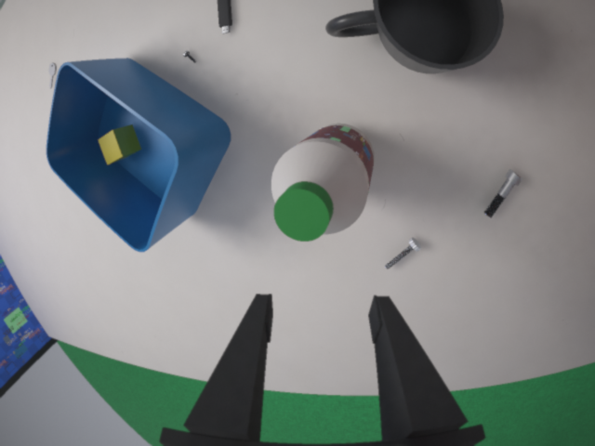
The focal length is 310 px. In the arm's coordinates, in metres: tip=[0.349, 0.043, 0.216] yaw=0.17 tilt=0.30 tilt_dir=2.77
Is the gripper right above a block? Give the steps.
Block: pixel (119, 144)
Where the gripper would land: (360, 185)
Offset right in the picture ~ -0.259 m
Offset up in the picture ~ 0.034 m
Picture right, in the arm's axes = (cos(yaw), sin(yaw)) = (cos(0.17), sin(0.17)) = (0.986, 0.169)
Picture up, in the arm's axes = (-sin(yaw), cos(yaw)) = (-0.169, 0.986)
Move = offset right * picture right + offset up * picture up = -0.259 * (0.986, 0.169) + 0.034 * (-0.169, 0.986) = (-0.261, -0.010) m
Goal = tip + move = (0.349, 0.043) + (-0.261, -0.010) = (0.088, 0.033) m
Distance to move = sqrt((-0.261)**2 + (-0.010)**2) = 0.261 m
Lined up (within 0.02 m)? 0.261 >= 0.02, so no
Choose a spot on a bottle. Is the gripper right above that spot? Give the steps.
Bottle: pixel (323, 182)
Where the gripper would land: (360, 185)
Offset right in the picture ~ -0.013 m
Offset up in the picture ~ 0.038 m
Picture right, in the arm's axes = (cos(yaw), sin(yaw)) = (cos(0.17), sin(0.17)) = (0.986, 0.169)
Picture up, in the arm's axes = (-sin(yaw), cos(yaw)) = (-0.169, 0.986)
Move = offset right * picture right + offset up * picture up = -0.013 * (0.986, 0.169) + 0.038 * (-0.169, 0.986) = (-0.019, 0.035) m
Goal = tip + move = (0.349, 0.043) + (-0.019, 0.035) = (0.330, 0.078) m
Distance to move = sqrt((-0.019)**2 + 0.035**2) = 0.040 m
Lined up (within 0.02 m)? 0.040 >= 0.02, so no
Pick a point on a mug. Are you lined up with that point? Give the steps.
Mug: pixel (428, 31)
Where the gripper would land: (360, 185)
Offset right in the picture ~ 0.048 m
Offset up in the picture ~ 0.145 m
Picture right, in the arm's axes = (cos(yaw), sin(yaw)) = (cos(0.17), sin(0.17)) = (0.986, 0.169)
Picture up, in the arm's axes = (-sin(yaw), cos(yaw)) = (-0.169, 0.986)
Move = offset right * picture right + offset up * picture up = 0.048 * (0.986, 0.169) + 0.145 * (-0.169, 0.986) = (0.023, 0.151) m
Goal = tip + move = (0.349, 0.043) + (0.023, 0.151) = (0.372, 0.194) m
Distance to move = sqrt(0.023**2 + 0.151**2) = 0.153 m
Lined up (within 0.02 m)? 0.153 >= 0.02, so no
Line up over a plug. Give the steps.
Plug: pixel (224, 15)
Where the gripper would land: (360, 185)
Offset right in the picture ~ -0.132 m
Offset up in the picture ~ 0.159 m
Picture right, in the arm's axes = (cos(yaw), sin(yaw)) = (cos(0.17), sin(0.17)) = (0.986, 0.169)
Picture up, in the arm's axes = (-sin(yaw), cos(yaw)) = (-0.169, 0.986)
Move = offset right * picture right + offset up * picture up = -0.132 * (0.986, 0.169) + 0.159 * (-0.169, 0.986) = (-0.157, 0.134) m
Goal = tip + move = (0.349, 0.043) + (-0.157, 0.134) = (0.192, 0.177) m
Distance to move = sqrt((-0.157)**2 + 0.134**2) = 0.206 m
Already lined up (within 0.02 m)? 0.206 >= 0.02, so no
